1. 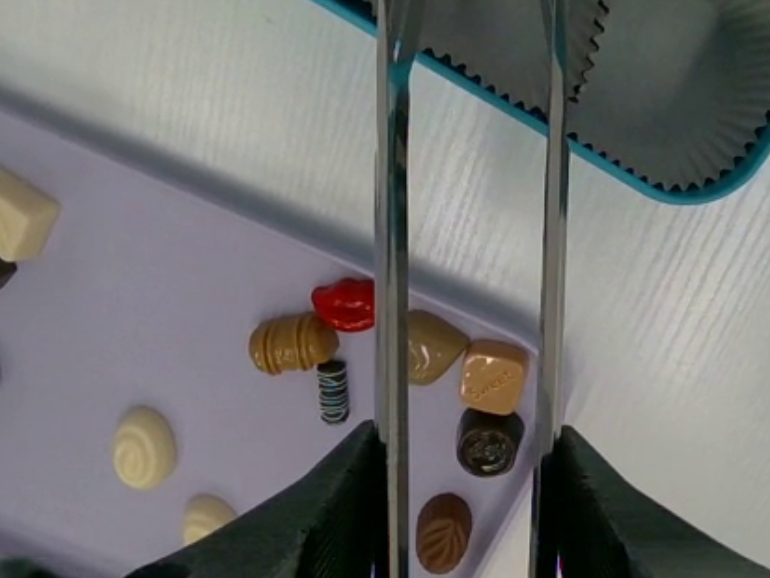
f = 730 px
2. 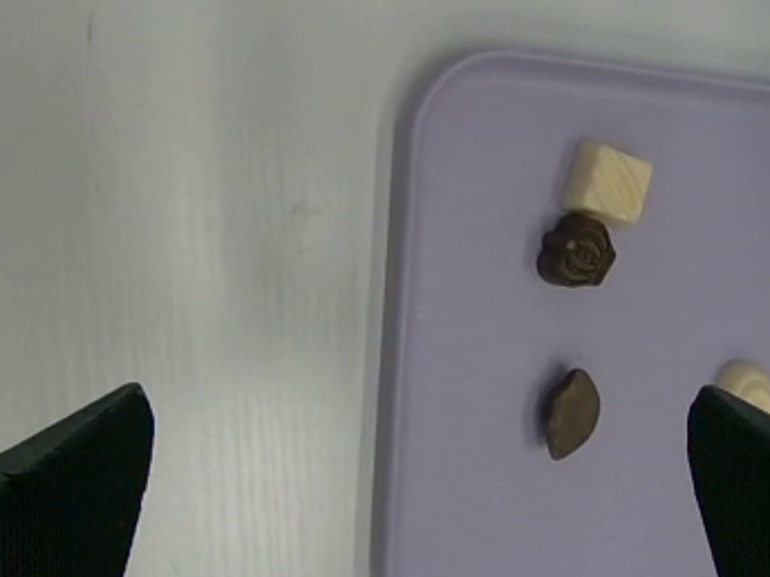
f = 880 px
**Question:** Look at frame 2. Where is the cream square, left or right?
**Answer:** right

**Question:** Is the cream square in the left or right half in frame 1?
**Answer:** left

